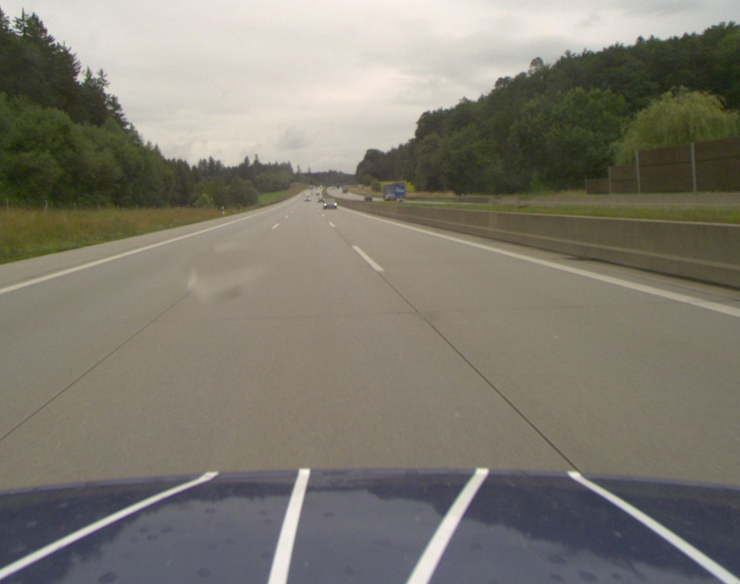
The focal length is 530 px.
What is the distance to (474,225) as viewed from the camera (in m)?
21.2

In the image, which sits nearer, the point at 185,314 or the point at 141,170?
the point at 185,314

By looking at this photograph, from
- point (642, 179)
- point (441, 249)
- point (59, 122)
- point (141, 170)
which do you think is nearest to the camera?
point (441, 249)

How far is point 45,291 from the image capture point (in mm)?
10199

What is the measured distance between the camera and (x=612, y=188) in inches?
1887

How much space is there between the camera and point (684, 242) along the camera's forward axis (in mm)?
9844

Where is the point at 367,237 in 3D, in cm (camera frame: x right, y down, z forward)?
(-26, -226, 2123)

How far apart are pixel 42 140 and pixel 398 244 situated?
49.5 metres

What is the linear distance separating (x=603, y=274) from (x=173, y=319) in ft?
27.1

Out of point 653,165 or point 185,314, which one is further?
point 653,165

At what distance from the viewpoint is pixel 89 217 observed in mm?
37309

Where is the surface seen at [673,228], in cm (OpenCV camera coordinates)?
(535, -122, 1015)

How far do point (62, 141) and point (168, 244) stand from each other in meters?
40.5

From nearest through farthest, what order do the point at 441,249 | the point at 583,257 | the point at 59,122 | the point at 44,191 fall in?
the point at 583,257 → the point at 441,249 → the point at 44,191 → the point at 59,122

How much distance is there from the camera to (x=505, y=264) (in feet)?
41.7

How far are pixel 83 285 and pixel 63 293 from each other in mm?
995

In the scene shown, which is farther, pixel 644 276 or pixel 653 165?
pixel 653 165

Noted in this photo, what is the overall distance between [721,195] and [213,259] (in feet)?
105

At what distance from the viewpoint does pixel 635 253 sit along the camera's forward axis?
36.8ft

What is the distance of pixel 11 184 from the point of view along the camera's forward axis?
4759 cm

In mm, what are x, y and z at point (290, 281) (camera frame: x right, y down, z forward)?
(-1725, -247, 10865)

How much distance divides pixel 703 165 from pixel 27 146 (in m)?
58.8

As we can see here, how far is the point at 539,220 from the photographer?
15.3 m
